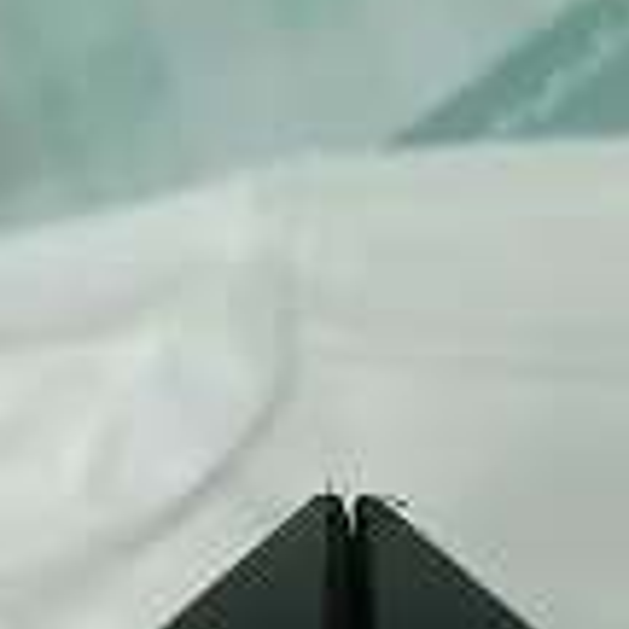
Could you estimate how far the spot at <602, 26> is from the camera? Roughly 17.2 inches.
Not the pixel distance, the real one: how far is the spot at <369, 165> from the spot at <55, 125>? About 3.7 inches apart.
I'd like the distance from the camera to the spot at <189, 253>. The depth is 12.3 inches.
